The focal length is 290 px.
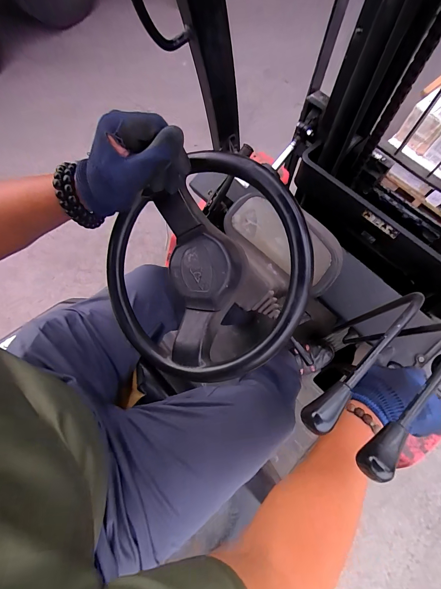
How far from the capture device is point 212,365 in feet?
1.19

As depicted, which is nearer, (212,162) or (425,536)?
(212,162)

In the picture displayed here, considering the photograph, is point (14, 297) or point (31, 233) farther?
point (14, 297)

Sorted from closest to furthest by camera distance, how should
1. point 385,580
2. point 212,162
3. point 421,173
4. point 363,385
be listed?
point 212,162 → point 363,385 → point 421,173 → point 385,580

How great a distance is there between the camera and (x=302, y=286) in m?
0.31

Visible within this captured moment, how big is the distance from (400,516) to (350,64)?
1.86 m

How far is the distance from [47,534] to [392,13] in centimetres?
94.5

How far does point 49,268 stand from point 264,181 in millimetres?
1822

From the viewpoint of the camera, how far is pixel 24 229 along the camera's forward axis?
0.36m

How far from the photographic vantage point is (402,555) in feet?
4.33

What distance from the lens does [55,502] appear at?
0.22m

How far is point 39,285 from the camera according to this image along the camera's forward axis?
5.733 ft

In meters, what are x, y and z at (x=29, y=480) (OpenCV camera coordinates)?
(-0.149, 0.145, 0.224)

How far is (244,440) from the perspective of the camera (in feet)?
1.52

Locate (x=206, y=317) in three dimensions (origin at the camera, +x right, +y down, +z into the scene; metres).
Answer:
(-0.018, 0.031, 0.383)

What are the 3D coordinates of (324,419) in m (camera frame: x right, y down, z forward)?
(0.113, 0.136, 0.310)

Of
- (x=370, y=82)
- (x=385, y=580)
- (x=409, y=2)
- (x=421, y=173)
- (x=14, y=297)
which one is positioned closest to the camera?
(x=409, y=2)

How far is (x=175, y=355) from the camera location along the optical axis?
383 millimetres

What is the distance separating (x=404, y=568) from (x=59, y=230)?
2576mm

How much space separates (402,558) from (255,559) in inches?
64.14

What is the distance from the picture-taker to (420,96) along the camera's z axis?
1474 millimetres

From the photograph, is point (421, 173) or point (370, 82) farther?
point (421, 173)

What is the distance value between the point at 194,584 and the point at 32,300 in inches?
74.38
